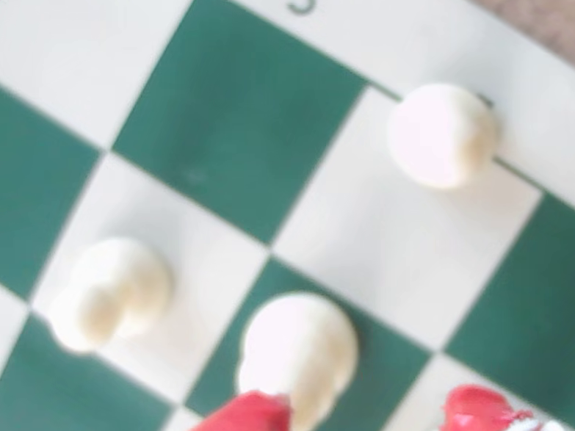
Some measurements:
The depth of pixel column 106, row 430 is 7.1 inches.
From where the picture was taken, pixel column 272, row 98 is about 6.5 inches away.
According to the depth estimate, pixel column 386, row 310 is 6.6 inches from the camera.
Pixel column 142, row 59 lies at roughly 6.6 inches from the camera.
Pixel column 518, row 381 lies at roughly 6.6 inches from the camera.
